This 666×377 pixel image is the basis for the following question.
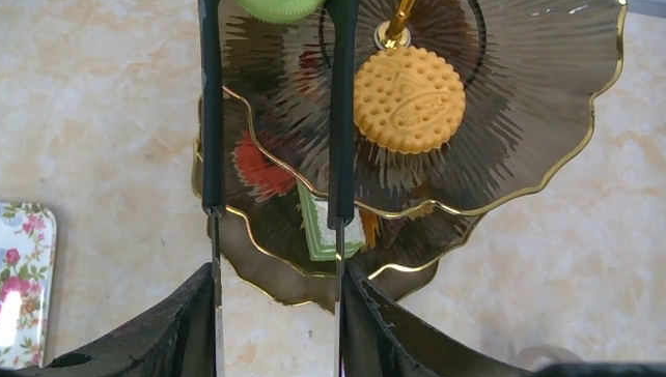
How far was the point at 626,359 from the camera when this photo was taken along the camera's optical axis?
42.6cm

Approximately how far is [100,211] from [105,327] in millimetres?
105

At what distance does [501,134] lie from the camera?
0.186 m

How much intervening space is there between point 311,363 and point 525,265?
0.221 m

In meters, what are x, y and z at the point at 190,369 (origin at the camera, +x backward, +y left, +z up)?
(-0.091, 0.030, -0.038)

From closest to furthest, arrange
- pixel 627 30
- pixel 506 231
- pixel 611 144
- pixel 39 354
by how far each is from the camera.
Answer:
pixel 39 354, pixel 506 231, pixel 611 144, pixel 627 30

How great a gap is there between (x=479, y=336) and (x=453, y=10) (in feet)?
1.008

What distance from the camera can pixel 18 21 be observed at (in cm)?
43.6

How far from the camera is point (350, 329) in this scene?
4.73 inches

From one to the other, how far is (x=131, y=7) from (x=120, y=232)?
0.783 ft

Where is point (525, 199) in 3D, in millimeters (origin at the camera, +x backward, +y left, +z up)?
(-456, -187, -11)

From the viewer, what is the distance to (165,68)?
17.45 inches

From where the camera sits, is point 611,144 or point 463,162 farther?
point 611,144

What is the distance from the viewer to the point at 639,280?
0.450 metres

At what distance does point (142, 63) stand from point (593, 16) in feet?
1.280

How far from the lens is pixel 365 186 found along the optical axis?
0.180m

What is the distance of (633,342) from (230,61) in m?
0.450

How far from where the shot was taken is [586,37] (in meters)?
0.197

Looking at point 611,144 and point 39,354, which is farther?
point 611,144

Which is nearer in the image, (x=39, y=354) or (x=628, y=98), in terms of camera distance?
(x=39, y=354)

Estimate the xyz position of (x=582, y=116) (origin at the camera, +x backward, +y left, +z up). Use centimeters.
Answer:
(-18.4, -9.6, 2.8)

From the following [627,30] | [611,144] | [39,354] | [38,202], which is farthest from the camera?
[627,30]

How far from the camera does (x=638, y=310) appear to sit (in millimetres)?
441
